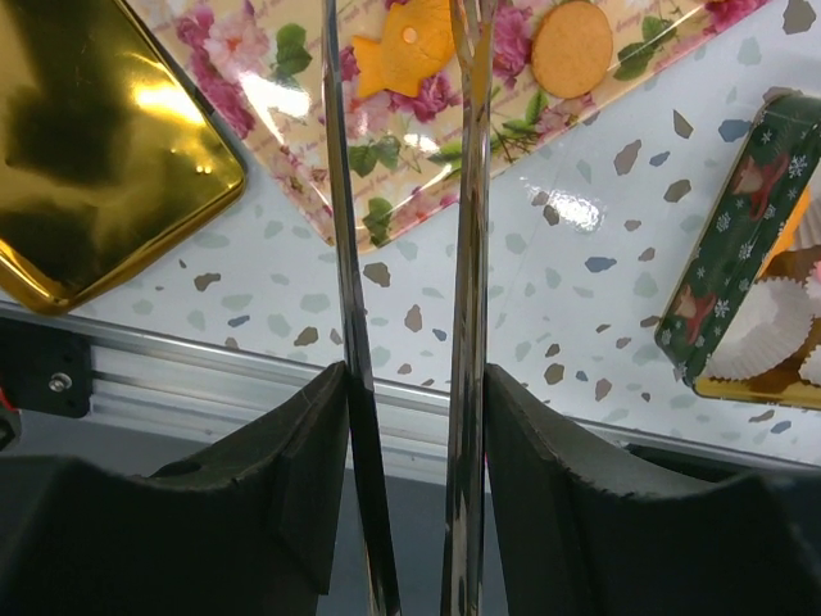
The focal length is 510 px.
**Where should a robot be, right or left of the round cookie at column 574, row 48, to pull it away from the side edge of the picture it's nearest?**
Left.

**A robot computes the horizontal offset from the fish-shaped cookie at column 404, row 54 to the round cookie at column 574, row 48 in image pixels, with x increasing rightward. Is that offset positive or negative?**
Positive.

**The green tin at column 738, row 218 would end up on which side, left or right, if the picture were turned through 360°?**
Right.

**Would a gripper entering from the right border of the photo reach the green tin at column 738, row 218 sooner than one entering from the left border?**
Yes.

